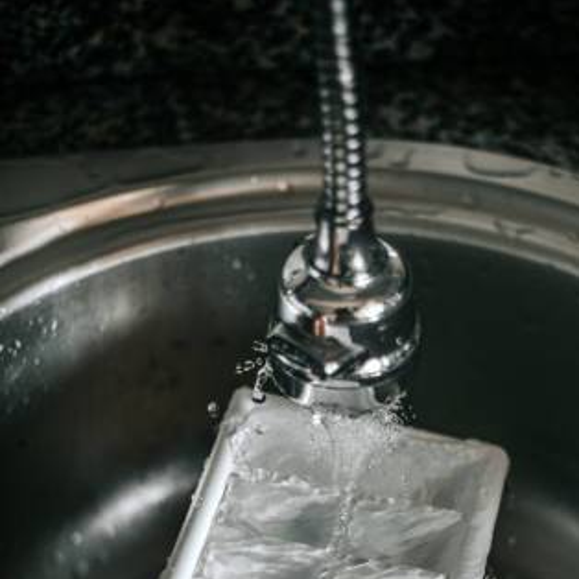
<question>Determine whether pixel (x=94, y=122) is located at a distance greater than 200 cm from the camera. (Y/N)</question>
<answer>N</answer>
<question>200 cm: is the chrome faucet head at (x=343, y=323) farther than that from the camera? (Y/N)</question>
<answer>N</answer>
<question>From the viewpoint of this shot, is pixel (x=194, y=410) under 200 cm away? (Y/N)</question>
<answer>Y</answer>
<question>Estimate the distance from the camera to pixel (x=530, y=430). A rough figure will do.</question>
<answer>85 cm</answer>
<question>I'm wondering how far pixel (x=530, y=430) is from the chrome faucet head at (x=343, y=323). A rough figure will do.</question>
<answer>21 cm</answer>
<question>How far from pixel (x=460, y=541) is pixel (x=194, y=410)? A rough figure will do.</question>
<answer>16 cm</answer>
<question>From the camera, how far is pixel (x=460, y=541)? A rough figure will do.</question>
<answer>74 cm</answer>
